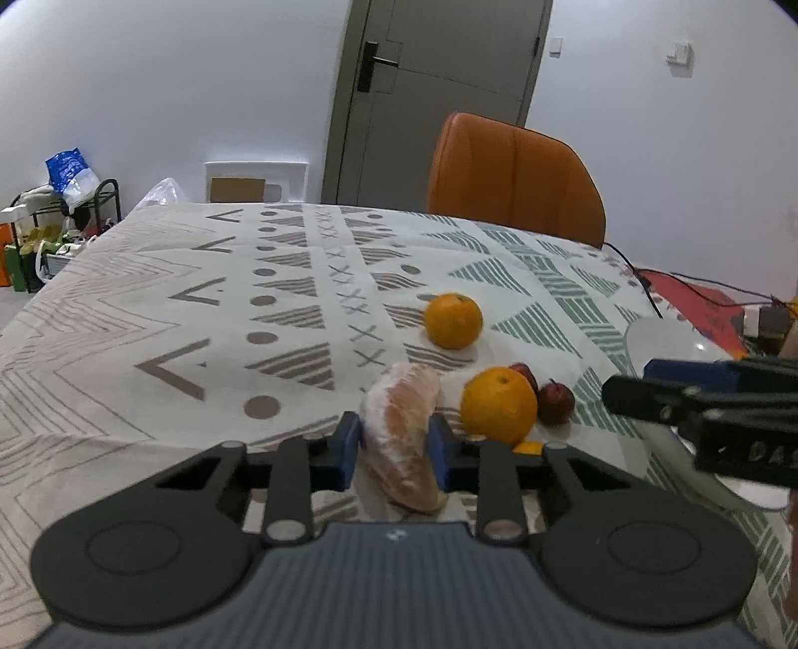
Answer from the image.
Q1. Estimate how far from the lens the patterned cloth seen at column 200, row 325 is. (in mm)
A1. 212 millimeters.

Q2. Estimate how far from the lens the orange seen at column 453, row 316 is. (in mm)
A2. 234 millimeters.

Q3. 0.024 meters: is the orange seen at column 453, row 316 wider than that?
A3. Yes.

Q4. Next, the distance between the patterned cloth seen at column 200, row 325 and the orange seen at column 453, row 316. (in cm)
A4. 16.1 centimeters.

